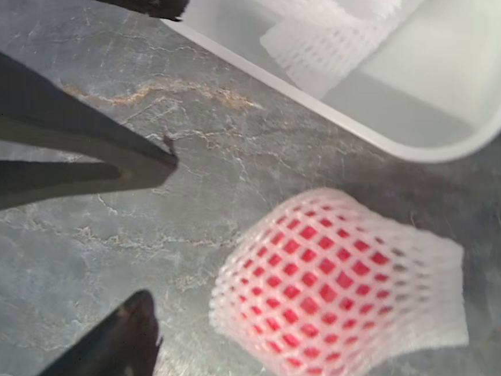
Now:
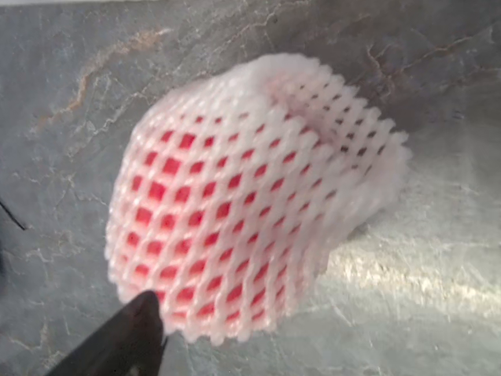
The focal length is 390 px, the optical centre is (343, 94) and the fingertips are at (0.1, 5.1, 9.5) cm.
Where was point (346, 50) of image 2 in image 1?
[397, 204]
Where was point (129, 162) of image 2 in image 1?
[285, 229]
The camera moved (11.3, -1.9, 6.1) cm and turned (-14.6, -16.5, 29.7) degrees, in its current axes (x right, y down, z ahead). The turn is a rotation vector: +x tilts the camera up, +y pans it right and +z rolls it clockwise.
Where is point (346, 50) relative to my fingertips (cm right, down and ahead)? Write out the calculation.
Match in image 1: (397, 204)
Lens distortion: small
Corrected for the turn = (397, 204) rotated by (14.6, 16.5, -29.7) degrees = (539, 37)
Shift in x = 539 - 346 = 193 px
Pixels from centre = 539 - 343 = 196 px
Depth = (focal length × move right - pixels from centre × move ahead) / shift = (390 × 11.3 - 196 × 6.1) / 193 = (4407 - 1195.6) / 193 = 3211.4 / 193 = 16.6 cm
Right of the camera = (x - centre x) × depth / focal length = (346 - 343) × 16.6 / 390 = 0.1 cm
Down from the camera = (y - centre y) × depth / focal length = (50 - 94) × 16.6 / 390 = -1.9 cm
From the fingertips = (right, down, depth) - fingertips = (0.1, -1.9, 16.6) - (0.1, 5.1, 9.5) = (0.0, -7.0, 7.1) cm
Between the fingers? no
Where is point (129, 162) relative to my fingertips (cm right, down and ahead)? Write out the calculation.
Match in image 1: (285, 229)
Lens distortion: small
Corrected for the turn = (285, 229) rotated by (14.6, 16.5, -29.7) degrees = (441, 112)
Shift in x = 441 - 129 = 312 px
Pixels from centre = 441 - 343 = 98 px
Depth = (focal length × move right - pixels from centre × move ahead) / shift = (390 × 11.3 - 98 × 6.1) / 312 = (4407 - 597.8) / 312 = 3809.2 / 312 = 12.2 cm
Right of the camera = (x - centre x) × depth / focal length = (129 - 343) × 12.2 / 390 = -6.7 cm
Down from the camera = (y - centre y) × depth / focal length = (162 - 94) × 12.2 / 390 = 2.1 cm
From the fingertips = (right, down, depth) - fingertips = (-6.7, 2.1, 12.2) - (0.1, 5.1, 9.5) = (-6.8, -3.0, 2.7) cm
Between the fingers? no
